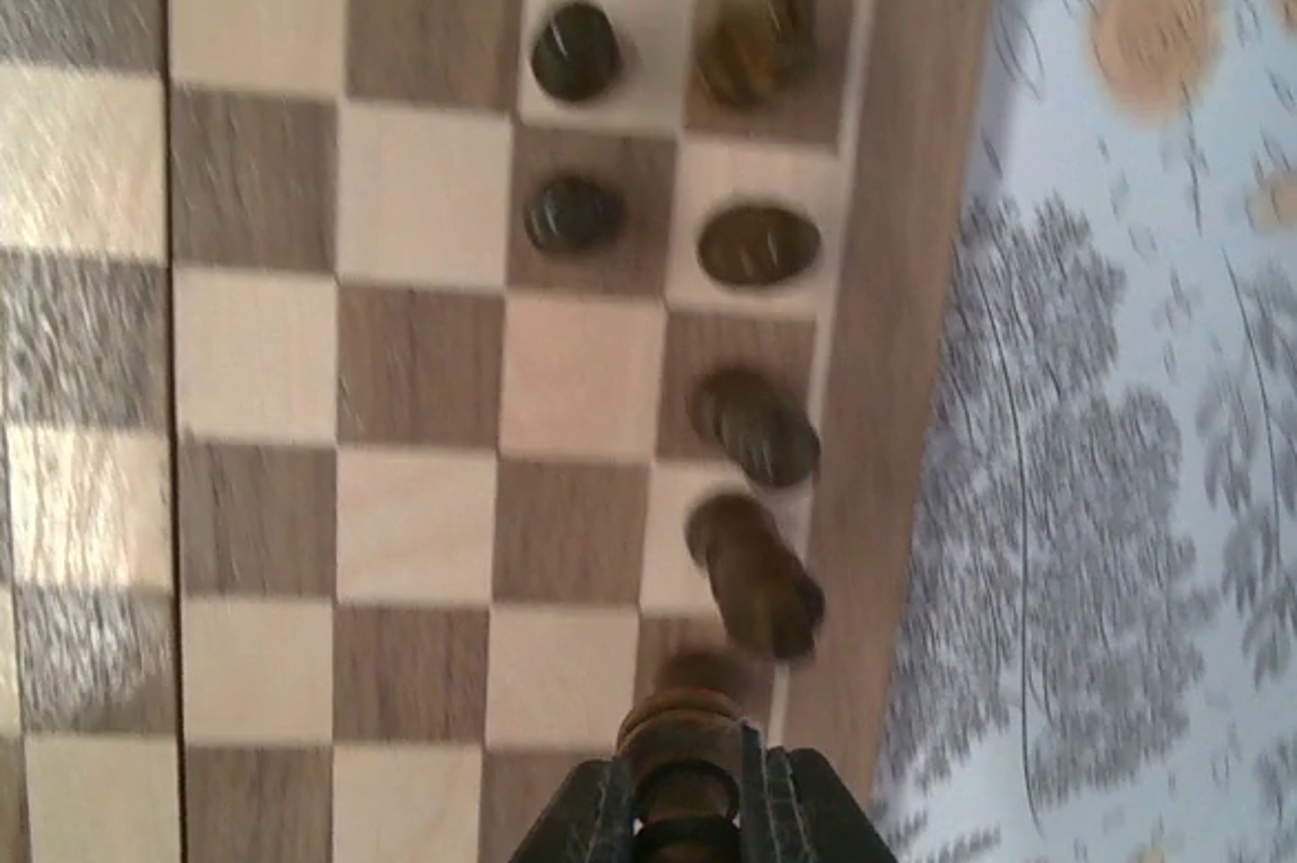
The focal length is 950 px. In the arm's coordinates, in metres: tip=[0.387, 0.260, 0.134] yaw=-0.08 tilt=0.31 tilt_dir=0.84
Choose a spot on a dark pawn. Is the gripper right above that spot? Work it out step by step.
Dark pawn: at (578, 209)
Spot straight below the gripper: (702, 808)
Gap right in the image ≈ -0.006 m
Gap up in the image ≈ 0.064 m
Image right, in the arm's axes = (cos(yaw), sin(yaw)) = (cos(-0.08), sin(-0.08)) = (0.997, -0.080)
Image up, in the arm's axes = (-sin(yaw), cos(yaw)) = (0.080, 0.997)
Move = gap right × image right + gap up × image up = -0.006 × (0.997, -0.080) + 0.064 × (0.080, 0.997) = (-0.001, 0.064) m
Target = tip + move = (0.387, 0.260) + (-0.001, 0.064) = (0.386, 0.324) m
Length of the move = √((-0.001)² + 0.064²) = 0.064 m
Lined up (within 0.02 m)? 0.064 ≥ 0.02, so no
